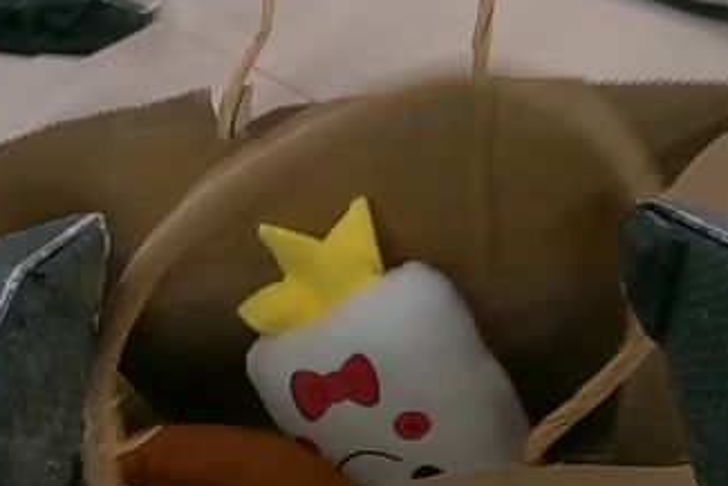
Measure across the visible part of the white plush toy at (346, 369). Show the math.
Actual span: about 6.3 cm
Endpoints: (272, 414), (461, 301)
Apparent span = sqrt((461 - 272)^2 + (414 - 301)^2) = 220 px
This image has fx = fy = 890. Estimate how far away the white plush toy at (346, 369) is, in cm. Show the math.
Distance from the camera = focal length * actual span / apparent span = 890 * 6.3 / 220 = 25.5 cm
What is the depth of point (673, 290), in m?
0.093
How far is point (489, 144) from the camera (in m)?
0.220
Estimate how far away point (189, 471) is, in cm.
24.7
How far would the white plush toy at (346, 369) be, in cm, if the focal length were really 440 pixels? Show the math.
Distance from the camera = focal length * actual span / apparent span = 440 * 6.3 / 220 = 12.6 cm
